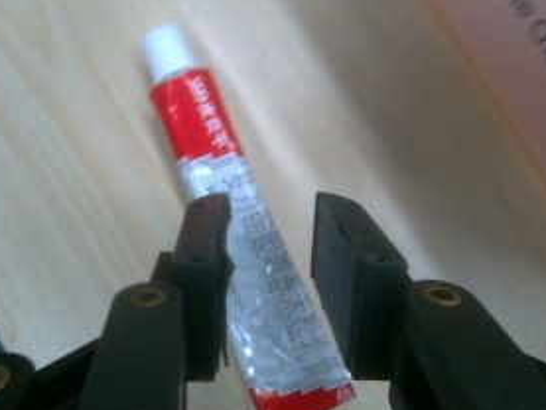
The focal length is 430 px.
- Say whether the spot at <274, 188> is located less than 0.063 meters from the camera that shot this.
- nope
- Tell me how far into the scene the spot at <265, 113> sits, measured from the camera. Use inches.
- 5.8 inches
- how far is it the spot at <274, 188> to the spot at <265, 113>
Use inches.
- 1.0 inches
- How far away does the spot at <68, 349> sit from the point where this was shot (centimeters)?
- 13.4 centimeters
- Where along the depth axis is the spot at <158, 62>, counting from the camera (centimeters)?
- 12.7 centimeters
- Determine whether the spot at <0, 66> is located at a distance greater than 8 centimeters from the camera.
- yep
